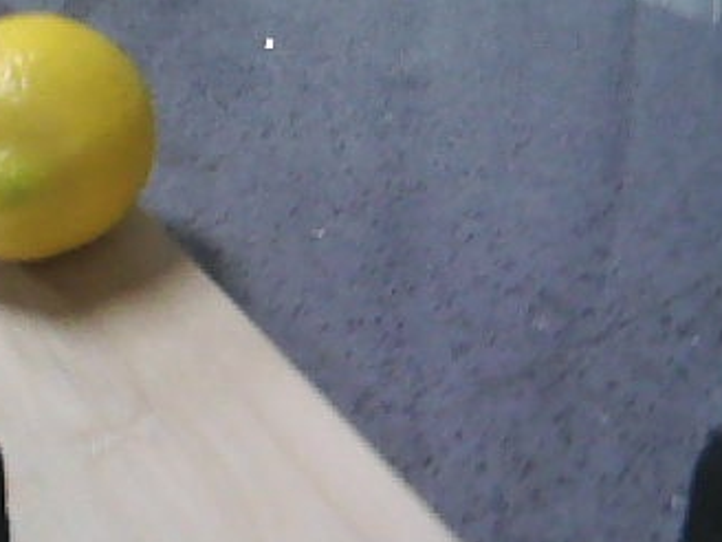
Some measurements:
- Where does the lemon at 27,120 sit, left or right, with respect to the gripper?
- Left
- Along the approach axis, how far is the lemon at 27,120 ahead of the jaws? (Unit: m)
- Approximately 0.162 m
